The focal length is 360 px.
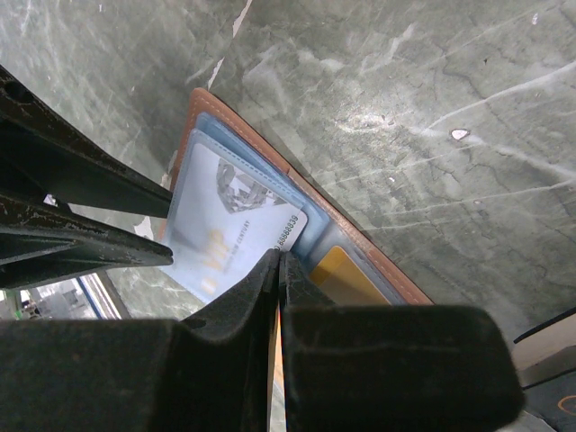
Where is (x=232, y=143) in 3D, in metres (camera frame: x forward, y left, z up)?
(0.146, 0.026, 0.029)

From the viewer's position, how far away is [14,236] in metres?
0.142

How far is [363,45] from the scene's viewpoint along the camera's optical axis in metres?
0.105

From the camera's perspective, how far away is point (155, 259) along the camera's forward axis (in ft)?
0.520

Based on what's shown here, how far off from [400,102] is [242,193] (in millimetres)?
72

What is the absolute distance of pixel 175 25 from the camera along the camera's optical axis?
6.21 inches

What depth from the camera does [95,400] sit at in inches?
1.14

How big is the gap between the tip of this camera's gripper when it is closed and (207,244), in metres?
0.043

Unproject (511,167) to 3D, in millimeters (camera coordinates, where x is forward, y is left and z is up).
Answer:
(90, -56, 12)

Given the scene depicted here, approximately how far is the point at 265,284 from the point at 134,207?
3.98 inches

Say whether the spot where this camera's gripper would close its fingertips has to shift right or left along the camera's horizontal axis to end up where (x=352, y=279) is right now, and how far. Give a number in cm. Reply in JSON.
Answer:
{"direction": "right", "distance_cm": 2.4}

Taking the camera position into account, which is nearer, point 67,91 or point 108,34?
point 108,34

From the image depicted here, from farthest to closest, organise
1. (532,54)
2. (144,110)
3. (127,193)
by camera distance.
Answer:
(144,110)
(127,193)
(532,54)

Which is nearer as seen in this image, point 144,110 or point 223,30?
point 223,30

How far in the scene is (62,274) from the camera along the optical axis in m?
0.162

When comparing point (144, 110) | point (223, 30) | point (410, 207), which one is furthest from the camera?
point (144, 110)

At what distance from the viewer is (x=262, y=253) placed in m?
0.153

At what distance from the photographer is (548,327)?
91 mm

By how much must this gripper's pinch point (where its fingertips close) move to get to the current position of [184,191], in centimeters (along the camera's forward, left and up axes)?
(1.3, 4.8, 2.7)

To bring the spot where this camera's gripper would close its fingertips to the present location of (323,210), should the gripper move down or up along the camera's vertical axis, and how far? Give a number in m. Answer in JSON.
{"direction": "up", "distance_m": 0.018}

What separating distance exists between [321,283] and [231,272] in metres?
0.050

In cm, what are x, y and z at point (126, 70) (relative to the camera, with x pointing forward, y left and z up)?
(19.8, 9.5, 8.0)

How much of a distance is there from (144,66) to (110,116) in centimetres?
6.2

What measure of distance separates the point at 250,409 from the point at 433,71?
9.3 cm

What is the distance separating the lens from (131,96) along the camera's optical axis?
0.666 ft

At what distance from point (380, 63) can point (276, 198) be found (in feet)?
0.199
